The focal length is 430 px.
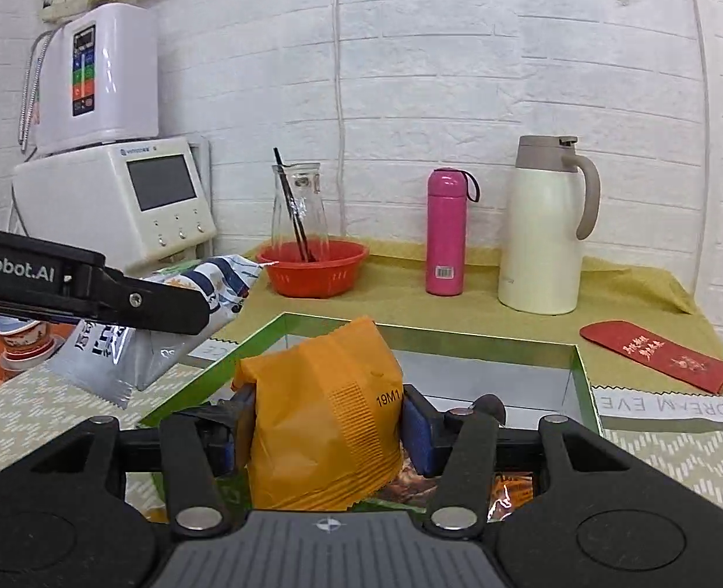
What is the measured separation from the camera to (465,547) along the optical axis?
0.051 m

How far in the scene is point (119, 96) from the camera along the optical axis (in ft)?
2.117

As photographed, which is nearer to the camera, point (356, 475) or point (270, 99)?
point (356, 475)

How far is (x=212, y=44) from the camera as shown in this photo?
2.474ft

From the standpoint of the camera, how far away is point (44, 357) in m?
0.632

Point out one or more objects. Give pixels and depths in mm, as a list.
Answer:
- green-rimmed box (582, 373): 299 mm
- orange snack packet (328, 420): 115 mm

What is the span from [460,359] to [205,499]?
0.334 metres

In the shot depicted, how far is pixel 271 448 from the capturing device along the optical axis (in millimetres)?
111

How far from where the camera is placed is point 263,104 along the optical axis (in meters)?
0.767

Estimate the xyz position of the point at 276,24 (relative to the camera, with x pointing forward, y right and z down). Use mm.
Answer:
(707, -154, -515)

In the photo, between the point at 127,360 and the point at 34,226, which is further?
the point at 34,226

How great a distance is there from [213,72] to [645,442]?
0.928 metres

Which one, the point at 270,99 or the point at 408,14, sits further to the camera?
the point at 270,99

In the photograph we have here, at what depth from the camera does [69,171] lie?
2.191 feet

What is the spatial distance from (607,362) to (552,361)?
16.3cm

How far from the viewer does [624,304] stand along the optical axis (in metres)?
0.619

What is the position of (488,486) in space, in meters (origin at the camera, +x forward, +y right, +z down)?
(0.066, 0.022, 0.032)

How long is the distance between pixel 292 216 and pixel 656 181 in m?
0.618
